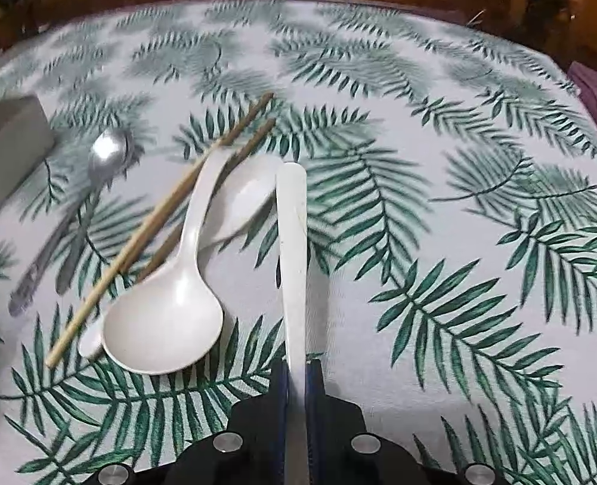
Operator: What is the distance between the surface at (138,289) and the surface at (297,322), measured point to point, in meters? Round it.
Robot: about 0.09 m
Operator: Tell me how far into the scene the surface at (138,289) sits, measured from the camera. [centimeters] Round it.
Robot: about 17 cm
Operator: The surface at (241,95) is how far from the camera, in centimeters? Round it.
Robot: about 32 cm
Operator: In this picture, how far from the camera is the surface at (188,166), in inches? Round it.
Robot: about 10 in
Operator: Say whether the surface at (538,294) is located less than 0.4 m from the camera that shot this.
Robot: yes
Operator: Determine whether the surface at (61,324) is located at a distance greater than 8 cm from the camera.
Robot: yes
